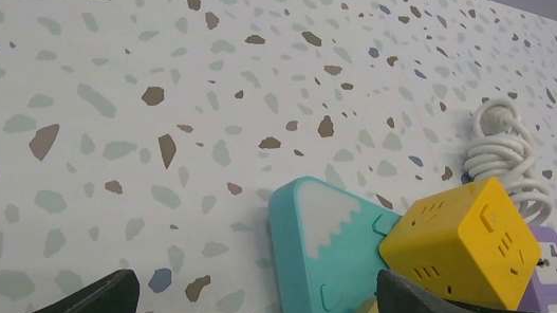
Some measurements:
the purple power strip forward separation from the fingertips along the gripper's axis: 7.8 cm
the yellow cube socket at (463, 241) forward separation from the fingertips along the gripper's axis: 4.7 cm
the purple power strip L-R distance from jaws: Right 21.5 cm
the yellow cube socket at (463, 241) lateral displacement from the fingertips: Right 10.4 cm
